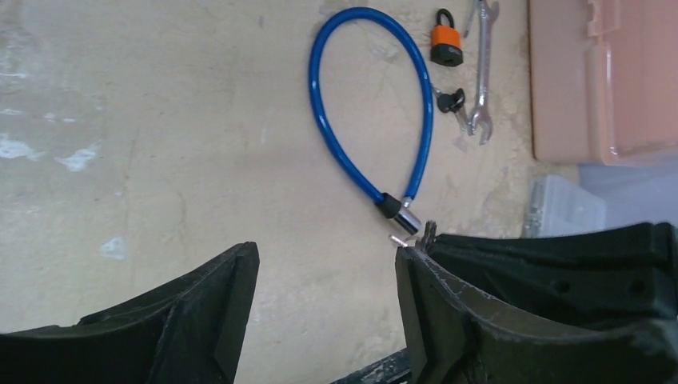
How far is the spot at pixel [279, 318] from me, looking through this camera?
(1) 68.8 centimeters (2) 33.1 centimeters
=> 2
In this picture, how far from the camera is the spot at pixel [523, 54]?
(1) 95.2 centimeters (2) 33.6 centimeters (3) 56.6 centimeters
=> 3
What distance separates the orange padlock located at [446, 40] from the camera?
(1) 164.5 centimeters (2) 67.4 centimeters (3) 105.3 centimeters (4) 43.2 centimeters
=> 4
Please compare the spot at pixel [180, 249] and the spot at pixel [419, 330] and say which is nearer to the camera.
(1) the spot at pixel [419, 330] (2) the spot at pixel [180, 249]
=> 1
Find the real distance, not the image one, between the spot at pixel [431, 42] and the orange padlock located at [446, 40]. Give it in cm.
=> 2.1 centimeters
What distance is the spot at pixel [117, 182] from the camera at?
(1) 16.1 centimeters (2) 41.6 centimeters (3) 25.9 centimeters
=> 3
